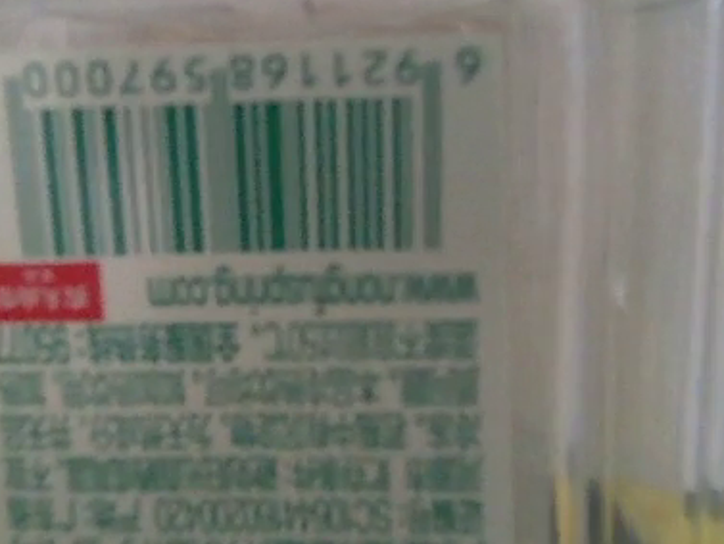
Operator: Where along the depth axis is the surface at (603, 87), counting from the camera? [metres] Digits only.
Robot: 0.087
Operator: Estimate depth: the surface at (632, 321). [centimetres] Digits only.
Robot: 9.4
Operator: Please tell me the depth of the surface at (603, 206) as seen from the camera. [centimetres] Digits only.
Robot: 8.9
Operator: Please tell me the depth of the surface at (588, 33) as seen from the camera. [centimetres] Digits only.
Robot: 8.5
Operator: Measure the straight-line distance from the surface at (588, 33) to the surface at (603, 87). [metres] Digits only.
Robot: 0.006
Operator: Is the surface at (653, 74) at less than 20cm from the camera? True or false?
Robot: True.
